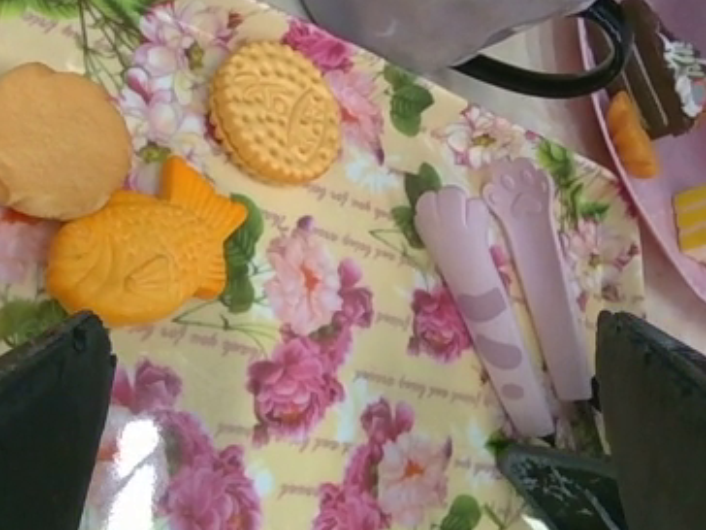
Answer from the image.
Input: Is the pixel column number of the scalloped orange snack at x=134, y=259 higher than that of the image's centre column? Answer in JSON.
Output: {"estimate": "no"}
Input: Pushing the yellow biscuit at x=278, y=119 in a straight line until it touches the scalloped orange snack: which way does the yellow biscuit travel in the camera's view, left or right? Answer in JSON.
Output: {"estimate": "left"}
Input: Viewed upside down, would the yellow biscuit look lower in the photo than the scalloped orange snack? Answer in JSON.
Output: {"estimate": "yes"}
